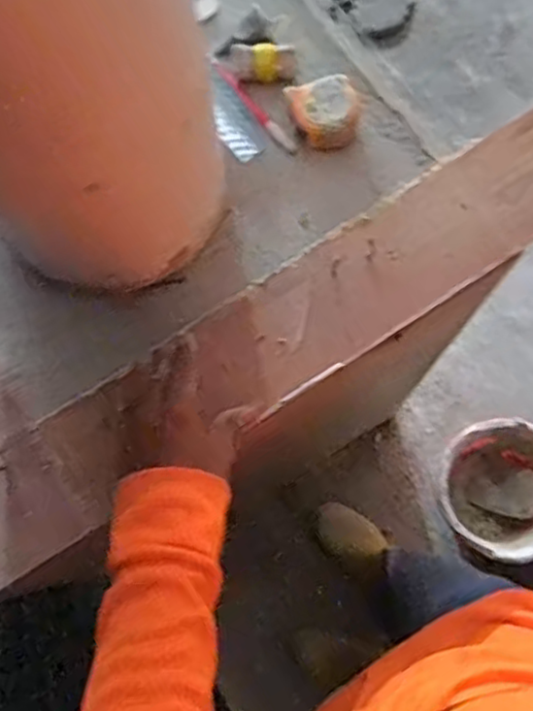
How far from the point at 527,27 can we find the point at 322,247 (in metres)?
1.29

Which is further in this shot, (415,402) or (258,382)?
(415,402)

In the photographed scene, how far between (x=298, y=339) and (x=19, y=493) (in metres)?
0.27

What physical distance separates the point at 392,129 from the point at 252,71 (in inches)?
5.74

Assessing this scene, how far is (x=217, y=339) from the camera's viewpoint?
1.954 feet

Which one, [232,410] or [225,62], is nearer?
[232,410]

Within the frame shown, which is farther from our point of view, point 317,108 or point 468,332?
point 468,332

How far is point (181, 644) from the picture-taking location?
40.9cm

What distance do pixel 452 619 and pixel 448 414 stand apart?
0.80 metres

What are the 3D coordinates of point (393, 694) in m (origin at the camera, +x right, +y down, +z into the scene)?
(0.101, 0.270, 0.551)

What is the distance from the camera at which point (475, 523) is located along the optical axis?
1.24 m

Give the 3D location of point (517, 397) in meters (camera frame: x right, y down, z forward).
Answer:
(0.507, 0.084, 1.399)

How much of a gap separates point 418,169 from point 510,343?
2.844 ft

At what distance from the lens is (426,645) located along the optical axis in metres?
0.61

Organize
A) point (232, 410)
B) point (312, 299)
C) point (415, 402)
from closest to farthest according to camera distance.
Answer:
point (232, 410) → point (312, 299) → point (415, 402)

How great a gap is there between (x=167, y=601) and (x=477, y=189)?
1.418 ft

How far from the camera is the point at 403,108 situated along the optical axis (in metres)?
1.59

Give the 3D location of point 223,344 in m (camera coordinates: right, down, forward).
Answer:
(-0.037, -0.009, 0.596)

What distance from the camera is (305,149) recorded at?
0.65 metres

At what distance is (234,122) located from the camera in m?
0.66

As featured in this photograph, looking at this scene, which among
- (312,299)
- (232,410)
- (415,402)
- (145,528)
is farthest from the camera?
(415,402)

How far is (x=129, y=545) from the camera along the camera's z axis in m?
0.46

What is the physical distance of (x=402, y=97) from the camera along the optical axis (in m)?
1.58
